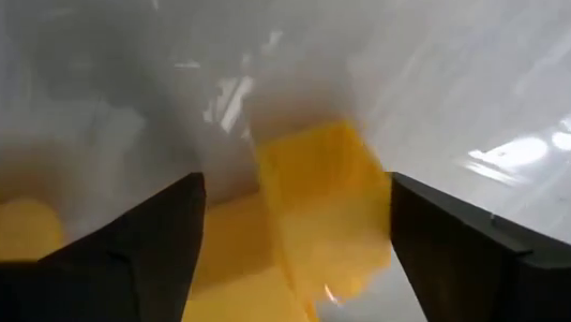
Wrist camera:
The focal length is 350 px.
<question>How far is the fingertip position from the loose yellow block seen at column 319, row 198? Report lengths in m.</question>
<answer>Approximately 0.016 m</answer>
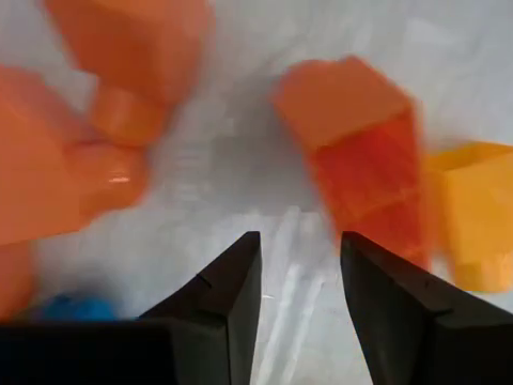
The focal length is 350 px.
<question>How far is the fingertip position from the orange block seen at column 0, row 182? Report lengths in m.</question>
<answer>Approximately 0.111 m</answer>
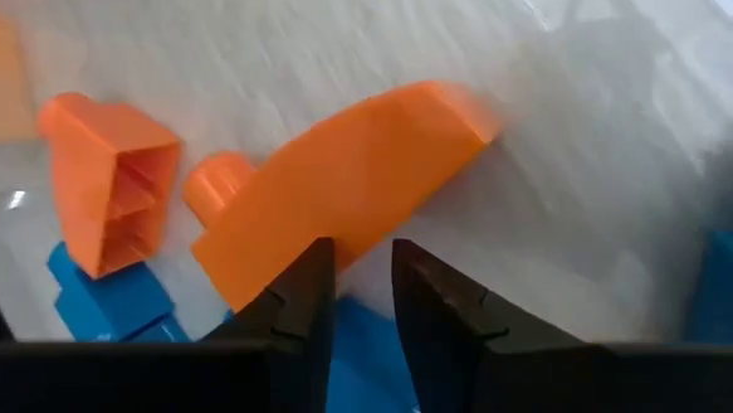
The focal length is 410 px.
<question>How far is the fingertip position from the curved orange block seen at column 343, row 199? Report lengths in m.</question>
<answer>Approximately 0.020 m</answer>
